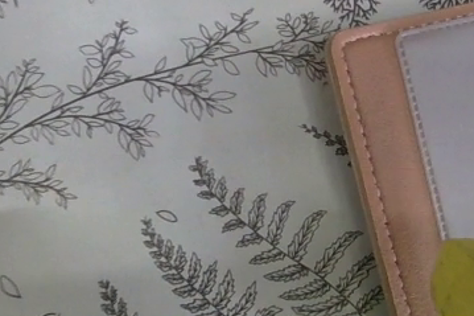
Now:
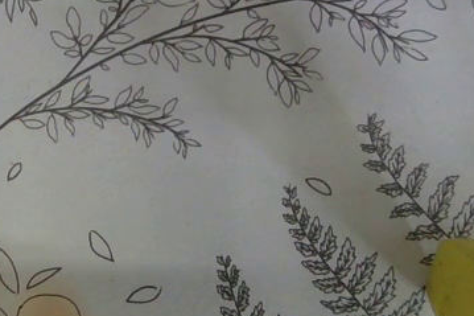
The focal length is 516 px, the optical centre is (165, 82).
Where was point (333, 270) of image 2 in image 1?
[186, 279]
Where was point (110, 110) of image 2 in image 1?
[6, 180]
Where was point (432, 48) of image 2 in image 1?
[234, 103]
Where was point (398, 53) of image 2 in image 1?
[210, 110]
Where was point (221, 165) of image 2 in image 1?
[93, 211]
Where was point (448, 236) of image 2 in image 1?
[266, 239]
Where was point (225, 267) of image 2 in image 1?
[105, 289]
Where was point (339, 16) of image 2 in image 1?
[165, 89]
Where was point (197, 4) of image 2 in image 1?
[62, 93]
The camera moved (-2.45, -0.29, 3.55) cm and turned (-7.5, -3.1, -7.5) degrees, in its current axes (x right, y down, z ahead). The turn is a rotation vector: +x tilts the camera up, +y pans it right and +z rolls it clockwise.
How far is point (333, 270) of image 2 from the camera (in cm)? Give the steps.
In image 1: (186, 279)
Lens distortion: small
With the camera's turn undone = (186, 279) rotated by (7.5, 3.1, 7.5) degrees = (192, 208)
Parallax in x = 192 - 333 = -141 px
Pixels from centre = 192 - 165 = 27 px
Depth = (focal length × move right - pixels from centre × move ahead) / parallax = (516 × (-2.45) - 27 × 3.55) / (-141) = (-1264.2 - 95.85) / (-141) = -1360.05 / (-141) = 9.6 cm
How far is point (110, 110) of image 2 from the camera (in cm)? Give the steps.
In image 1: (6, 180)
Lens distortion: small
With the camera's turn undone = (6, 180) rotated by (7.5, 3.1, 7.5) degrees = (31, 91)
Parallax in x = 31 - 110 = -79 px
Pixels from centre = 31 - 165 = -134 px
Depth = (focal length × move right - pixels from centre × move ahead) / parallax = (516 × (-2.45) - (-134) × 3.55) / (-79) = (-1264.2 - (-475.7)) / (-79) = -788.5 / (-79) = 10.0 cm
